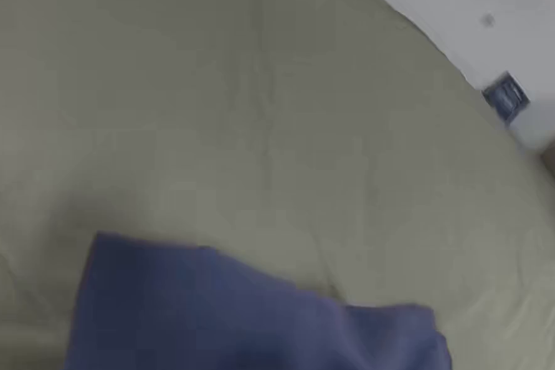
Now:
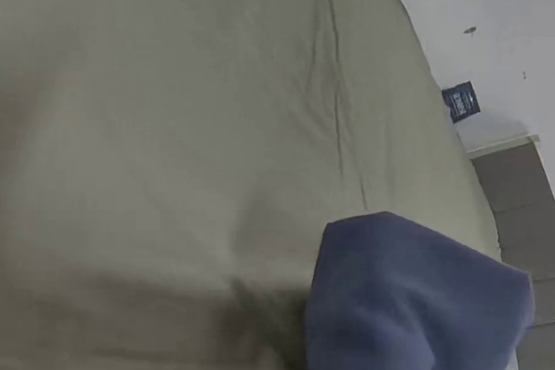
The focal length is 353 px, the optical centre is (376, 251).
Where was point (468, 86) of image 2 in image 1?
[507, 78]
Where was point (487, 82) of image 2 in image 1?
[524, 68]
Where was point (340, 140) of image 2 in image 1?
[260, 173]
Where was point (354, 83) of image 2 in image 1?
[295, 108]
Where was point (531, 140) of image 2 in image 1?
out of view
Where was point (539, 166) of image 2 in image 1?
out of view
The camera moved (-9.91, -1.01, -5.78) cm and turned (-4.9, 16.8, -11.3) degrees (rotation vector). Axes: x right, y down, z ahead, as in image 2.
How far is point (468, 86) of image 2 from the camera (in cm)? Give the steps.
In image 1: (507, 78)
Lens distortion: too large to triangulate
Depth by eye ≈ 124.4 cm
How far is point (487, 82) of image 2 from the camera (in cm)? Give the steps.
In image 1: (524, 68)
Lens distortion: too large to triangulate
Depth by eye ≈ 122.3 cm
